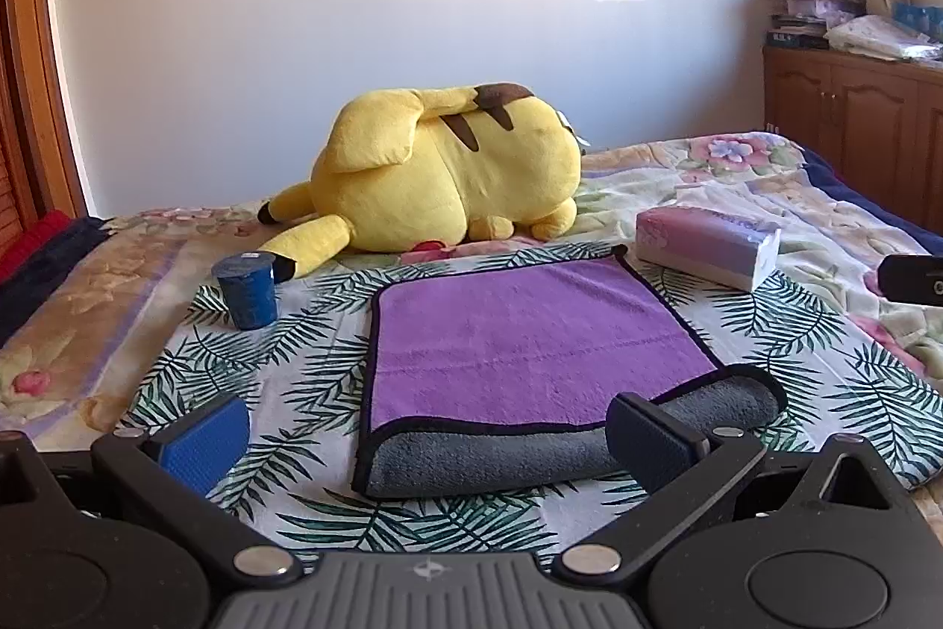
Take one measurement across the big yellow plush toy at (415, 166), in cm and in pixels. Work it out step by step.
True size ≈ 21.6 cm
Edges: (404, 89), (427, 241)
Size in pixels = √((427 - 404)² + (241 - 89)²) = 154 px
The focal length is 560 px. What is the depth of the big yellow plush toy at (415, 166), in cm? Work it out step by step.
Distance from the camera = focal length × true size / size in pixels = 560 × 21.6 / 154 = 78.5 cm
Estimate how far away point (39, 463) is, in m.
0.07
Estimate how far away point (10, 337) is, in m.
0.53
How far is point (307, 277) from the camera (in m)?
0.68
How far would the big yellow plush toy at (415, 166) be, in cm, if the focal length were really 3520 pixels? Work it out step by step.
Distance from the camera = focal length × true size / size in pixels = 3520 × 21.6 / 154 = 493.7 cm
